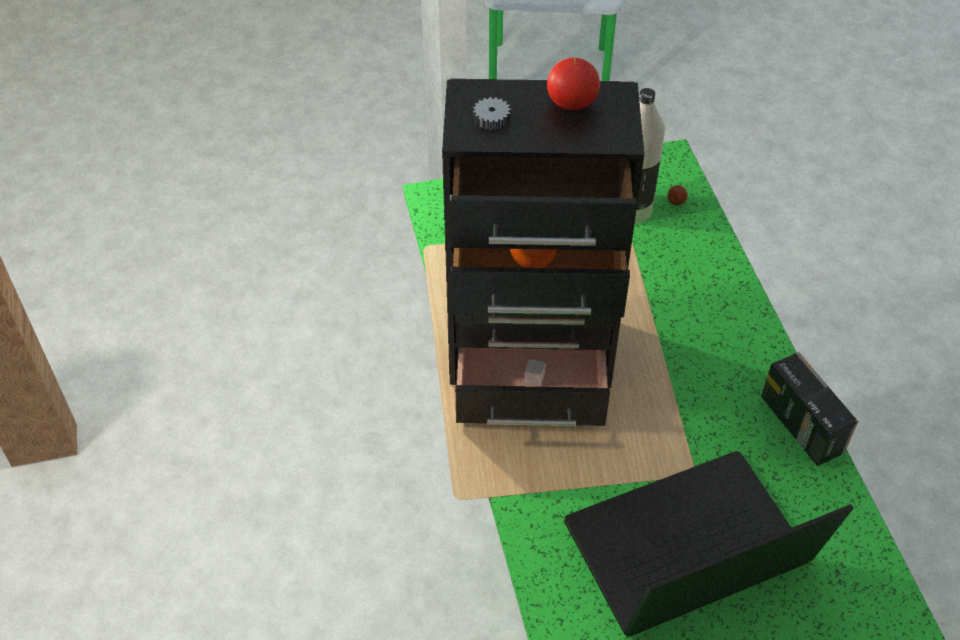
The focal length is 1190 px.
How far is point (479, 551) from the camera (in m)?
3.03
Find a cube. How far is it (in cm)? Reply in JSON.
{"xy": [534, 372], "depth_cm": 217.5}
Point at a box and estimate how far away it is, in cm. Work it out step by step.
Pixel: (808, 408)
Edge pixels: (772, 363), (844, 452)
Size in pixels = sqrt((844 - 772)**2 + (452 - 363)**2) = 114 px
Physical size ~ 20.0 cm
Distance from the camera = focal length * physical size / size in pixels = 1190 * 20.0 / 114 = 208.8 cm
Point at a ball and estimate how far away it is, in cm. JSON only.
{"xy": [677, 195], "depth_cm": 248.6}
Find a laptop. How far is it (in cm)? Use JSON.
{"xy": [690, 536], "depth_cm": 199.5}
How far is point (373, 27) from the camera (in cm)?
444.0
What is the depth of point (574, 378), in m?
2.21
